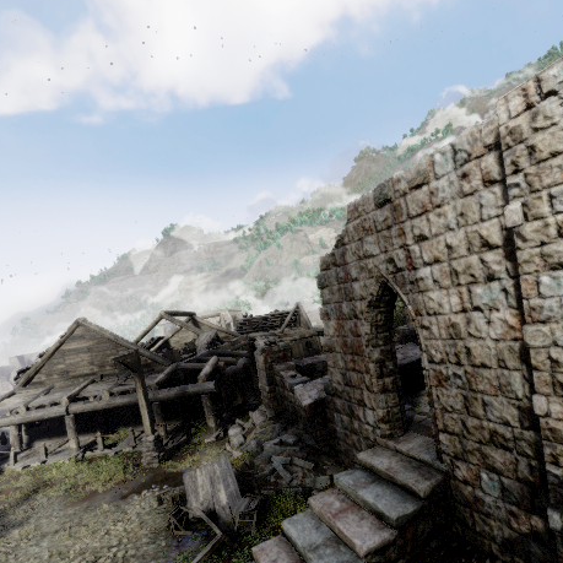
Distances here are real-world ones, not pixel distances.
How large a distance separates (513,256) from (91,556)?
39.8ft

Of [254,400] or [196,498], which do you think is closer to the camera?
[196,498]

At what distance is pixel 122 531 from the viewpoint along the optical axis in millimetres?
11074

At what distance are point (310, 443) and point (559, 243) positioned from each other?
10240 mm

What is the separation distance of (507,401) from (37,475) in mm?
19391

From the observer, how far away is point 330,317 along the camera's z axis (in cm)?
1116

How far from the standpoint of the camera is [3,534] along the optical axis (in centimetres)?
1256

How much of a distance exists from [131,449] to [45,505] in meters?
4.25

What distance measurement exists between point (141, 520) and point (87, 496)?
3978mm

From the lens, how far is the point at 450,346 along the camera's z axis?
22.5 feet

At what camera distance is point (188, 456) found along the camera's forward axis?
15.8m

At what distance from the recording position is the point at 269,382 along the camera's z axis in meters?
17.0

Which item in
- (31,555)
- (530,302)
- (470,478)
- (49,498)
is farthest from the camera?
(49,498)

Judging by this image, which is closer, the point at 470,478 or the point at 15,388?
the point at 470,478

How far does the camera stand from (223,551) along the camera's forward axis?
889 centimetres

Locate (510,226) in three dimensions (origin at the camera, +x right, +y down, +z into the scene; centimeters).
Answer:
(309, -73, 507)

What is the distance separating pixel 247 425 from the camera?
17.7 meters

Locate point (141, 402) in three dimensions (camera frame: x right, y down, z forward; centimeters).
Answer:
(-560, 504, 1624)

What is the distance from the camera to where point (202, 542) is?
9.55 metres

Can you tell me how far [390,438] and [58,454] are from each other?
1733 cm

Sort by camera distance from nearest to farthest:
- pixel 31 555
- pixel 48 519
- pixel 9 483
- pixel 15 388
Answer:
pixel 31 555, pixel 48 519, pixel 9 483, pixel 15 388

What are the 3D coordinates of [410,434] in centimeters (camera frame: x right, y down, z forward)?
(323, 386, 915)

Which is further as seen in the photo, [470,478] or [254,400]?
[254,400]
